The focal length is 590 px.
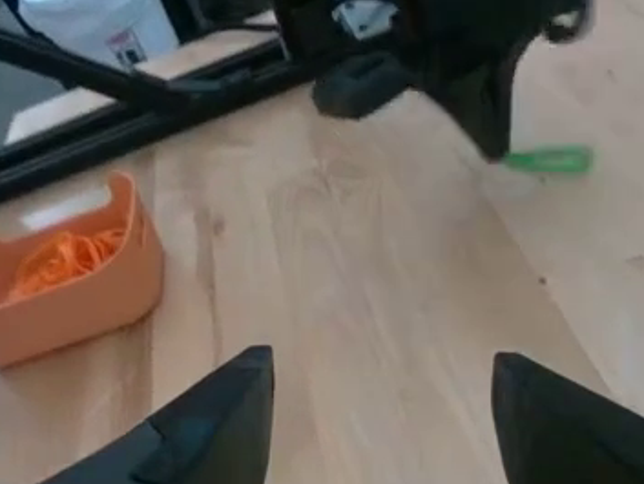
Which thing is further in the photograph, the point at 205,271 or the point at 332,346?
the point at 205,271

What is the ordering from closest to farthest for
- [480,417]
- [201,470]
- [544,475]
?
1. [201,470]
2. [544,475]
3. [480,417]

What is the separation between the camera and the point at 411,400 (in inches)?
11.66

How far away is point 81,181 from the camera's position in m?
0.554

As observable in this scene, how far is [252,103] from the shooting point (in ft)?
1.817

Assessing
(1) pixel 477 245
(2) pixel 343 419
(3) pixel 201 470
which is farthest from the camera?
(1) pixel 477 245

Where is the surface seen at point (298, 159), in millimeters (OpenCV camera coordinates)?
(-19, -64, 472)

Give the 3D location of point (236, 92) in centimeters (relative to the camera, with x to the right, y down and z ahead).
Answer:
(-7.8, -13.6, 54.6)

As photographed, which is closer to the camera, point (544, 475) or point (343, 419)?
point (544, 475)

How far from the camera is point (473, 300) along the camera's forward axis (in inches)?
12.88

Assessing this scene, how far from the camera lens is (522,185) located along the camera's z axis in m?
0.377

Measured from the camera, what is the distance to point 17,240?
1.455 ft

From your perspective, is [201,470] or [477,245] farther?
[477,245]

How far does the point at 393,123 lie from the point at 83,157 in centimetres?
29.4

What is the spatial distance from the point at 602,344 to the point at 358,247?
0.158 m

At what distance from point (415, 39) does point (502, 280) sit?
142mm

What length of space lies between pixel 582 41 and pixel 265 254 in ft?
0.984

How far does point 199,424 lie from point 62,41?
2.239 m

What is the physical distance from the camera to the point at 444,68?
1.068 feet

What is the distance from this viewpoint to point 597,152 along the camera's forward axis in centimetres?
37.7

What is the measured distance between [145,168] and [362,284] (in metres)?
0.268

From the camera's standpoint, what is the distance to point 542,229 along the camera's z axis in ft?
1.139

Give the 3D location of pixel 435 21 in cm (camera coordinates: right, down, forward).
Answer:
(6.0, -11.6, 31.7)
